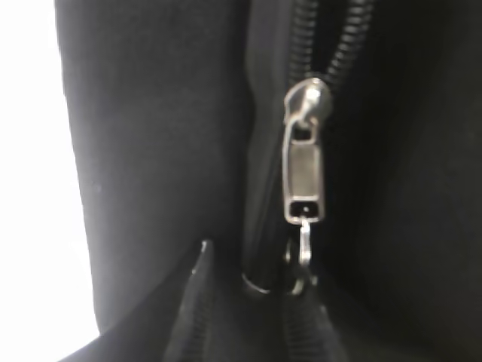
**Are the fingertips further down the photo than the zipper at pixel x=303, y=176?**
Yes.

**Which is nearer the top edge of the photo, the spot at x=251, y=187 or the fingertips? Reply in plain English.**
The spot at x=251, y=187 is nearer the top of the photo than the fingertips.

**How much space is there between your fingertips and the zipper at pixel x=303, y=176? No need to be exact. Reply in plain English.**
Close to 44 mm.

